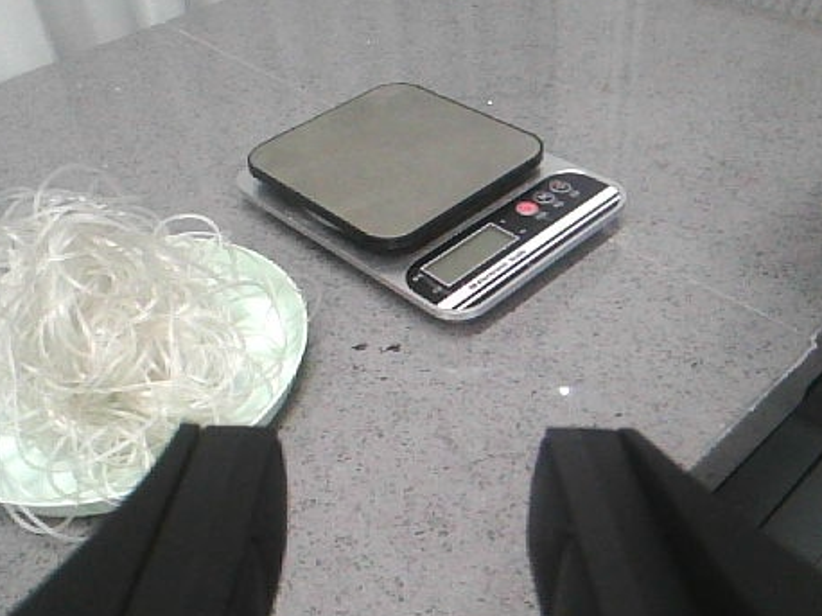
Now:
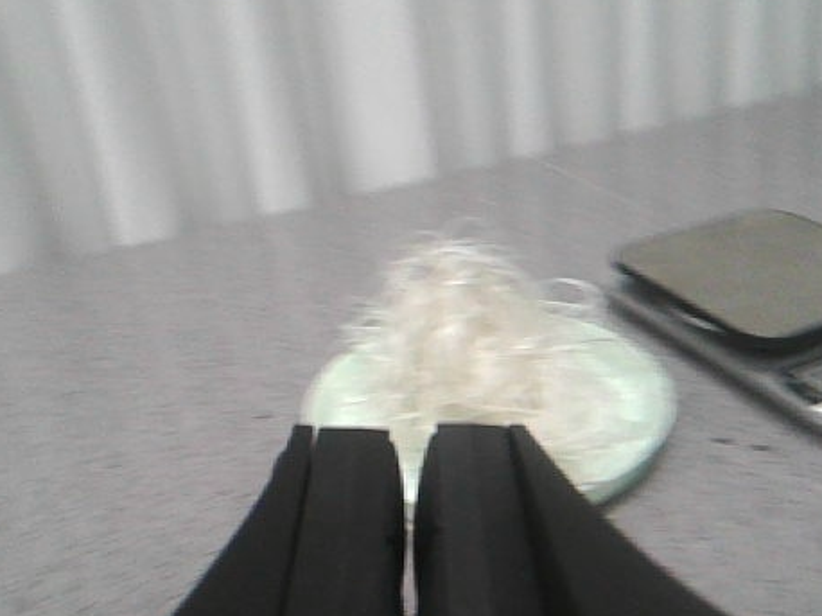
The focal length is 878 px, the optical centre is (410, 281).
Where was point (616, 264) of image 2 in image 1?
[251, 168]
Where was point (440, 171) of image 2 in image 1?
[61, 55]
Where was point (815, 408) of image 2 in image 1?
[434, 304]
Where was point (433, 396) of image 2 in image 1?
[51, 388]
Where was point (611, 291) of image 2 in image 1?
[249, 197]
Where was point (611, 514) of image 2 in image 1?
hidden
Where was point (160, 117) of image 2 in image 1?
out of view
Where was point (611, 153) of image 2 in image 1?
[249, 12]
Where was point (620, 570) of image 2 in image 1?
on the gripper
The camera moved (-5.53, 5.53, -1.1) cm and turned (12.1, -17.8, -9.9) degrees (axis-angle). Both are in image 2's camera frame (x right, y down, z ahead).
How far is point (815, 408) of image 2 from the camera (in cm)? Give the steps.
Same point in image 1: (434, 304)
Lens distortion: small
Without the rotation = (434, 304) rotated by (-12.1, 17.8, 9.9) degrees = (701, 531)
Shift in y = 531 - 408 = 123 px
Pixels from centre = 531 - 281 = 250 px
Depth = (focal length * move down - pixels from centre * move ahead) / shift = (878 * 5.53 - 250 * (-1.1)) / 123 = (4855.34 - (-275)) / 123 = 5130.34 / 123 = 41.7 cm
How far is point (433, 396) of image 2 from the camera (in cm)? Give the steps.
Same point in image 1: (51, 388)
Lens distortion: small
Without the rotation = (51, 388) rotated by (-12.1, 17.8, 9.9) degrees = (305, 529)
Shift in y = 529 - 396 = 133 px
Pixels from centre = 529 - 281 = 248 px
Depth = (focal length * move down - pixels from centre * move ahead) / shift = (878 * 5.53 - 248 * (-1.1)) / 133 = (4855.34 - (-272.8)) / 133 = 5128.14 / 133 = 38.6 cm
